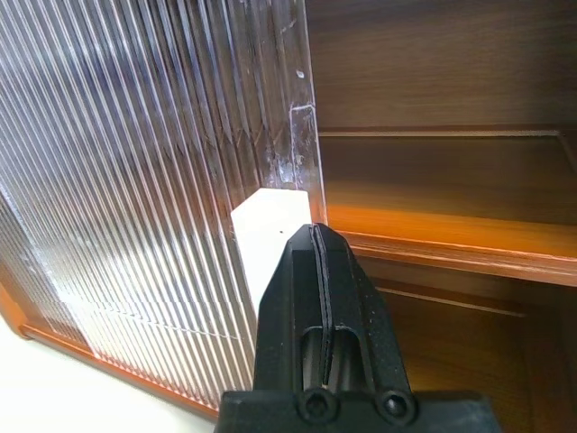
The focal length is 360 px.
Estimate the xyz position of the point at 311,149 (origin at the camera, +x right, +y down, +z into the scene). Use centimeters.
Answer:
(0.8, -2.0, 11.0)

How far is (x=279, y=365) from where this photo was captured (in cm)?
6.1

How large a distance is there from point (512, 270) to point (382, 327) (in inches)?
7.46

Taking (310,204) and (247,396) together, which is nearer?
(247,396)

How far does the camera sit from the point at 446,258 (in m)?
0.221

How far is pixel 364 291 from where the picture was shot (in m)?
0.075

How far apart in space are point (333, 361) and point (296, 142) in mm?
68

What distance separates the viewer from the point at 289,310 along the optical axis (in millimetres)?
71

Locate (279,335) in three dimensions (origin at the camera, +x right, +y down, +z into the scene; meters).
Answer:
(-0.001, 0.023, 0.067)

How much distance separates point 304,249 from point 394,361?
0.034 metres

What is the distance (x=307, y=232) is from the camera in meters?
0.094

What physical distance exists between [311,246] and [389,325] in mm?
28

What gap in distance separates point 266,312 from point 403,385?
0.093ft

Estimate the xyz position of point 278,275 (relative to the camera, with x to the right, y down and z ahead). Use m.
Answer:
(-0.001, 0.014, 0.082)

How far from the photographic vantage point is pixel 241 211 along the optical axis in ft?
0.450

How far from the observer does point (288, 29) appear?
10.4 cm

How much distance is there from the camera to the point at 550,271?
0.229m

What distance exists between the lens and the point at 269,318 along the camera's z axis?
71 mm
